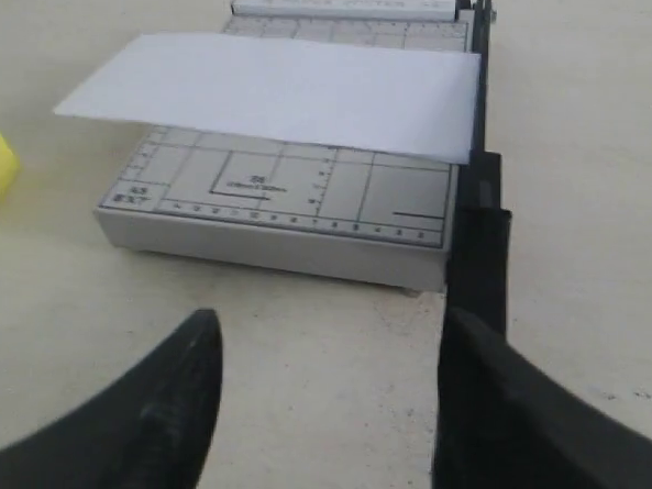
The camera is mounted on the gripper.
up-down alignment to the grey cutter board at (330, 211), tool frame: 0.9 inches down.
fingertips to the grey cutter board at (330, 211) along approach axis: 5.5 inches.
